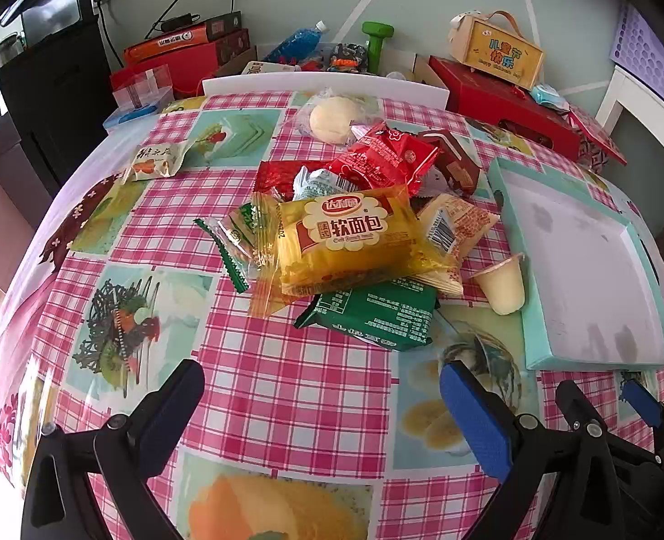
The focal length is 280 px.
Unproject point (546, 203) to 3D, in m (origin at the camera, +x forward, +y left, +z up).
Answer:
(0.263, -0.264, 0.084)

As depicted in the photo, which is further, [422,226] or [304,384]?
[422,226]

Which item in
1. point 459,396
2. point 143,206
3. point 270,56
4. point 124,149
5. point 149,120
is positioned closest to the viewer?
point 459,396

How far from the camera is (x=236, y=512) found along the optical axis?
0.349ft

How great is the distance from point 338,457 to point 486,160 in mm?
350

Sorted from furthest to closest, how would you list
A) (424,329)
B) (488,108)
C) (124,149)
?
1. (488,108)
2. (124,149)
3. (424,329)

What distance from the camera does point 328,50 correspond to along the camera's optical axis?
0.501 meters

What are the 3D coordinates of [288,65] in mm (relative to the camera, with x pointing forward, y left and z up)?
(445, 81, 409)

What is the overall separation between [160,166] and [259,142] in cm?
11.3

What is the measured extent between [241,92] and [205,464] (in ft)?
1.569

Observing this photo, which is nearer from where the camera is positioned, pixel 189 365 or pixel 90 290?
pixel 189 365

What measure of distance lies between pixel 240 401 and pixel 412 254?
0.129 meters

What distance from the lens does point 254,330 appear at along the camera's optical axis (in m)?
0.170

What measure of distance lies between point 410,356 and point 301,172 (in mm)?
152

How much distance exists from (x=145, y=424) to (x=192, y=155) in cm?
29.7

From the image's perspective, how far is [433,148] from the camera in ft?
0.620

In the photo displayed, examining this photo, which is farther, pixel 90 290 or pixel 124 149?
pixel 124 149

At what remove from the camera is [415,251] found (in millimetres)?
146

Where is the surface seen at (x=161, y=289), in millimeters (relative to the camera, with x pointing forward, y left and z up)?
(181, 128, -13)

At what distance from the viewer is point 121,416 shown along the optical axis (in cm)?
5.7

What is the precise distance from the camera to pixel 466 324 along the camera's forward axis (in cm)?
18.0

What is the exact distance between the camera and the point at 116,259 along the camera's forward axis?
0.636 feet

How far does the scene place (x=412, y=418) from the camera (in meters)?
0.145
